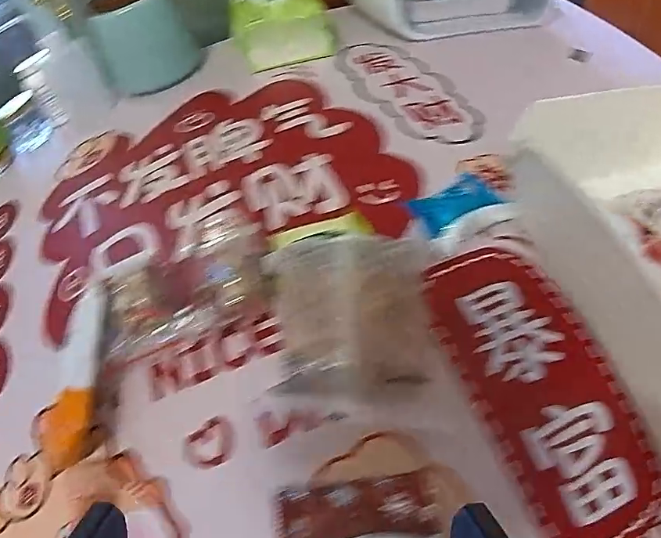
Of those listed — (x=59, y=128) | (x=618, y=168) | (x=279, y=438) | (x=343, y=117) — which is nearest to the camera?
(x=279, y=438)

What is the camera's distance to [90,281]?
354 mm

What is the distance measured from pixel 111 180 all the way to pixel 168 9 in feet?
0.735

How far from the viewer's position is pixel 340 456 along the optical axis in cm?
24.6

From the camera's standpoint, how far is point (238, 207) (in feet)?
1.242

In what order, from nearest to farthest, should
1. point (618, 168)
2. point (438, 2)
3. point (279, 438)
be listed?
point (279, 438) < point (618, 168) < point (438, 2)

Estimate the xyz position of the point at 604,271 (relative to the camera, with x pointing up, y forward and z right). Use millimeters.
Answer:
(7, 239, 152)

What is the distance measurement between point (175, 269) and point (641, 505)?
348 mm

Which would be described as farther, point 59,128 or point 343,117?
point 59,128

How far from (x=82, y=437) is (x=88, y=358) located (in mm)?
51

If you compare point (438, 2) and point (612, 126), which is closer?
point (612, 126)

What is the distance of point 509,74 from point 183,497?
1.637 feet

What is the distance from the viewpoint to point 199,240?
14.21 inches

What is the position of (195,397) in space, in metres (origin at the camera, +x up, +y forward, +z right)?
(-0.077, 0.278, -0.083)

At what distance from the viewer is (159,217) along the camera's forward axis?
0.386 meters

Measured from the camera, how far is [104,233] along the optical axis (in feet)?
1.269

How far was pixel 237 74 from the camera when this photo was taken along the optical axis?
52.4 centimetres

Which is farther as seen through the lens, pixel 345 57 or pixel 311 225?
pixel 345 57

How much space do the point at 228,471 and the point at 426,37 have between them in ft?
1.670

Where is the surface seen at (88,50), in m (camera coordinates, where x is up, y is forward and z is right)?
(0.276, 0.480, -0.269)

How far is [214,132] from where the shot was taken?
45.2 cm

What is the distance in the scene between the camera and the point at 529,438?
240mm

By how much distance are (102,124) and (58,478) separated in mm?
419
